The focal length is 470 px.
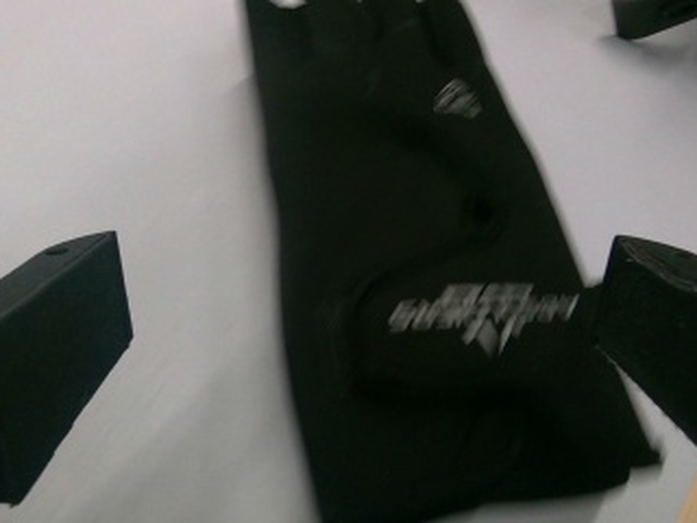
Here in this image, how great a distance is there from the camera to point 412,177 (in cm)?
16.6

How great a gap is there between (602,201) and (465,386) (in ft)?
0.378

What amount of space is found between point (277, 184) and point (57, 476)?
11.0 cm

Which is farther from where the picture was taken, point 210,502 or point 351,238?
point 351,238

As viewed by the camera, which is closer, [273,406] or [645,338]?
[645,338]

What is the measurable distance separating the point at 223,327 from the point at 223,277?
18mm

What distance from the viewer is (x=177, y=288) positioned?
0.509 ft

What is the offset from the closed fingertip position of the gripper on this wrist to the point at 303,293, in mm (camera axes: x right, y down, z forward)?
(-20, 8, 35)

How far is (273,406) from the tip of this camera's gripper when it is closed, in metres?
0.060

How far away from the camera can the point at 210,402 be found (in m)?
0.142

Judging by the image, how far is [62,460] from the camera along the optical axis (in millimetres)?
129

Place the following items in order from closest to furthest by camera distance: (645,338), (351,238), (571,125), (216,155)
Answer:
(645,338) < (351,238) < (216,155) < (571,125)

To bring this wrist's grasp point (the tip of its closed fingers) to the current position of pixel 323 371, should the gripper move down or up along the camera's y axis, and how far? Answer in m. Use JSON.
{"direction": "down", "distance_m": 0.030}

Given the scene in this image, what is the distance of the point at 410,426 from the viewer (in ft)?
0.404

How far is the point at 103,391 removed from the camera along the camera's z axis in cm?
13.8

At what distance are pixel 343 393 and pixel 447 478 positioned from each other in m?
0.036

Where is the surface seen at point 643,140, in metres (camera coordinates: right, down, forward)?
(0.134, -0.055, 0.218)

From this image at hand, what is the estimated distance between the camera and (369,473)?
0.112 m

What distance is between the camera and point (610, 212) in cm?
19.6

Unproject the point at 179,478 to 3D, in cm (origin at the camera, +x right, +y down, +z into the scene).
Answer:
(-4.8, 6.1, 13.1)

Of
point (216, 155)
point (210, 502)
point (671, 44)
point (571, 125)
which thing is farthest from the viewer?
point (671, 44)

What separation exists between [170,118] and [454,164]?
111mm

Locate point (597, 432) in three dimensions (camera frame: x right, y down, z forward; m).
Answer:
(0.068, 0.047, 0.131)

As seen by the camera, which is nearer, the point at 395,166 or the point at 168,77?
the point at 395,166

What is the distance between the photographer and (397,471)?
4.41 inches

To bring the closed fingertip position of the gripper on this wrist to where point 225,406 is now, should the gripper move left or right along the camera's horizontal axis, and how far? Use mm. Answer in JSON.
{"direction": "left", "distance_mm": 43}
